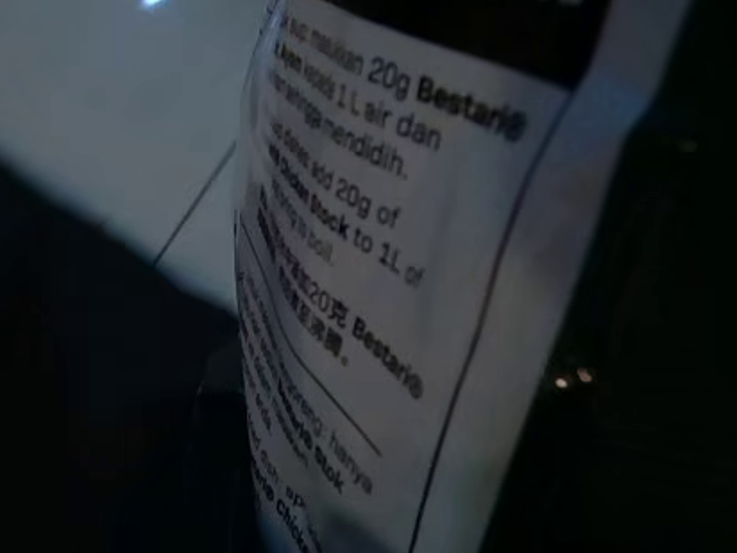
Please tell me the depth of pixel (256, 430) as seen from the camera. No need to be exact. -> 7 cm
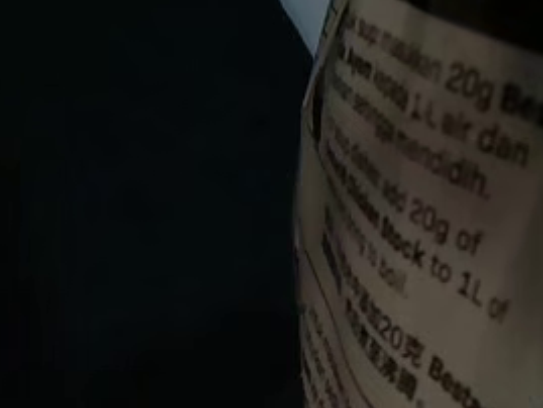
Please tell me the depth of pixel (396, 122) as seen from the camera. No need to be exact. -> 6 cm
